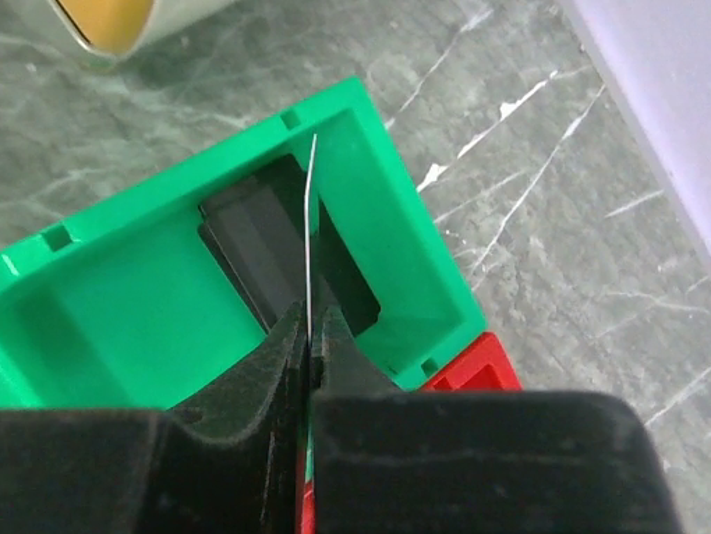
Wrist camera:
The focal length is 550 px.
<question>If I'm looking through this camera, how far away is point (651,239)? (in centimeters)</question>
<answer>Estimated at 40.8 centimeters.</answer>
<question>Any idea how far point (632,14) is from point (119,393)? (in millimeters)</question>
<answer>Roughly 393 millimeters in a straight line.</answer>
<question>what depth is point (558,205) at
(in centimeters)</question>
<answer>It's about 36.7 centimeters away.</answer>
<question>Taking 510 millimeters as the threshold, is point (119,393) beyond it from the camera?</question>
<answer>no</answer>
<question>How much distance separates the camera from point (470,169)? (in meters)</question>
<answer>Maybe 0.336 meters.</answer>
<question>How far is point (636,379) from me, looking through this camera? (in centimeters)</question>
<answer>Roughly 39.4 centimeters.</answer>
